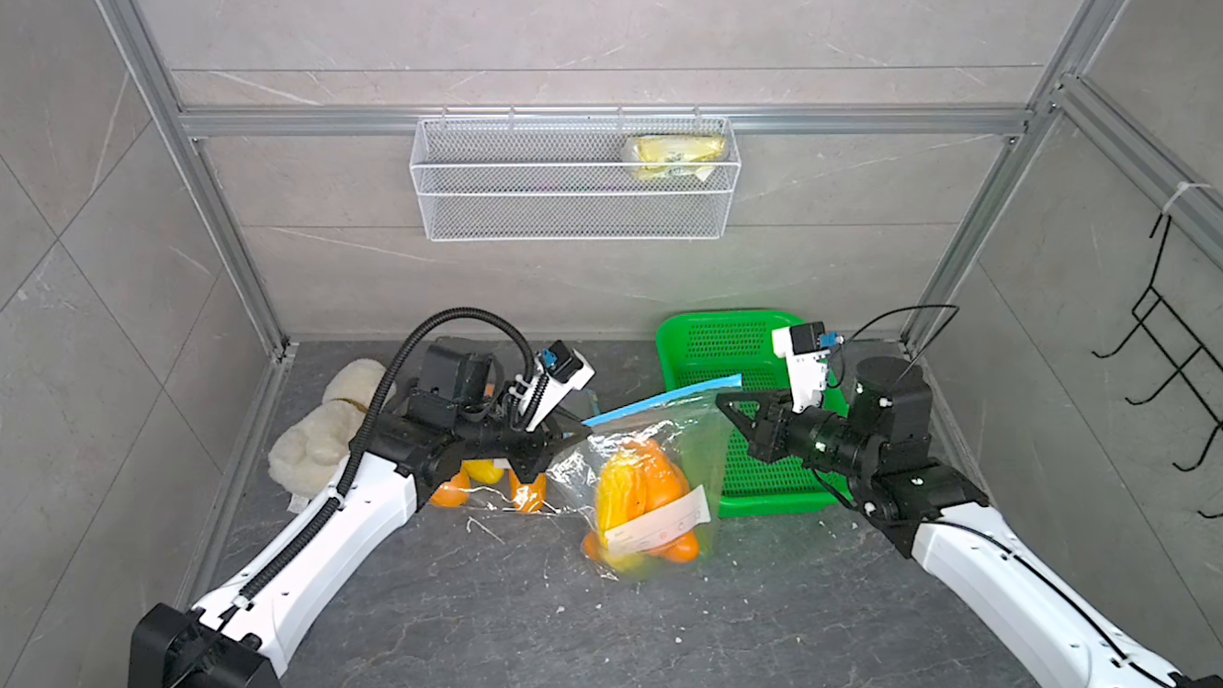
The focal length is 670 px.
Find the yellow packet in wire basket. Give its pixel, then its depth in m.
(660, 157), 0.864 m
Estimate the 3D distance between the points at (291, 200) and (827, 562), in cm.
97.5
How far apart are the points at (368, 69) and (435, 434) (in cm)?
58.4
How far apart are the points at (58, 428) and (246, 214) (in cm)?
45.6
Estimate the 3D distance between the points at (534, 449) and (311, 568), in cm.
27.0
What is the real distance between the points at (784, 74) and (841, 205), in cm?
25.3
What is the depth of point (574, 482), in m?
0.79
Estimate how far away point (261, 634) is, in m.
0.43
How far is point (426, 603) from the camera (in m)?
0.92
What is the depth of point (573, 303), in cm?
118.7
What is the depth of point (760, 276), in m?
1.16
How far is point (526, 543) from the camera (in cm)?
97.2
